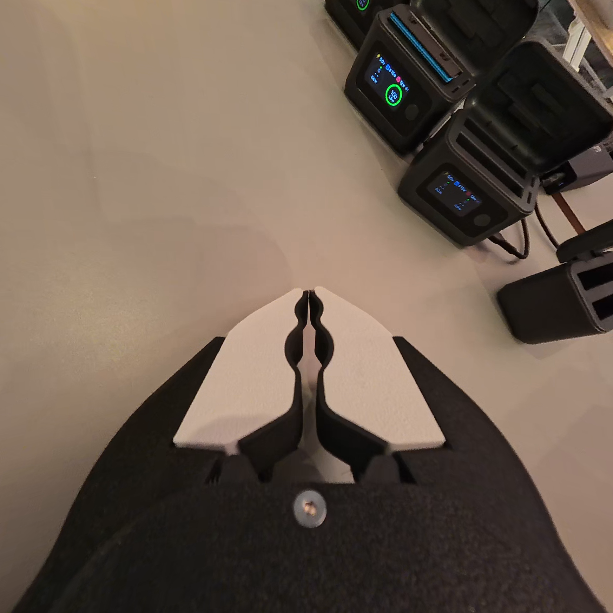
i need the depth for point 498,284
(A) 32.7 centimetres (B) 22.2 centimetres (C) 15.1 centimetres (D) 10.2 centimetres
(B) 22.2 centimetres

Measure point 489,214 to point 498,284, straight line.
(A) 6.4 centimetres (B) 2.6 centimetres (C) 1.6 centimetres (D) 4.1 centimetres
(A) 6.4 centimetres

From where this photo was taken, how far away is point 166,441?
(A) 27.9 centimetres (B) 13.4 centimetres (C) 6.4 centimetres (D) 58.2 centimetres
(C) 6.4 centimetres

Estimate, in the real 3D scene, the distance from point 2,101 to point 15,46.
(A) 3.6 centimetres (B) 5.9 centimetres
(A) 3.6 centimetres

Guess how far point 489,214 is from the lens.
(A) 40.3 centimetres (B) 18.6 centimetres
(B) 18.6 centimetres

